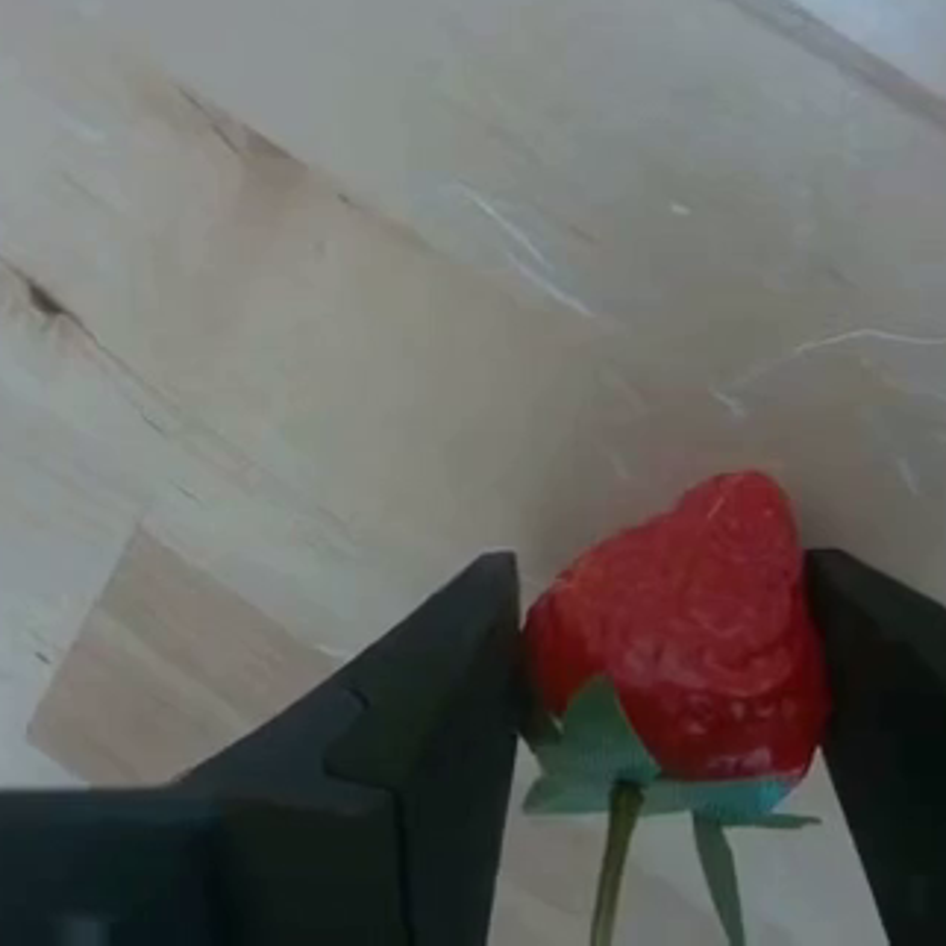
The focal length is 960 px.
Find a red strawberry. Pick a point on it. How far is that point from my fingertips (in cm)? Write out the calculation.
Where the fingertips would meet: at (662, 585), depth ≈ 10.9 cm
Red strawberry: at (680, 624), depth ≈ 9.0 cm
Ahead = object depth - fingertip depth = 9.0 - 10.9 = -1.9 cm
Right of the fingertips ≈ 0.0 cm
Down from the fingertips ≈ 0.1 cm
Distance = sqrt(ahead^2 + right^2 + down^2) = sqrt((-1.9)^2 + 0.0^2 + 0.1^2) = 1.9 cm
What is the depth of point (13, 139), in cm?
11.8
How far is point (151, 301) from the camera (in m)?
0.118
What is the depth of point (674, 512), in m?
0.102
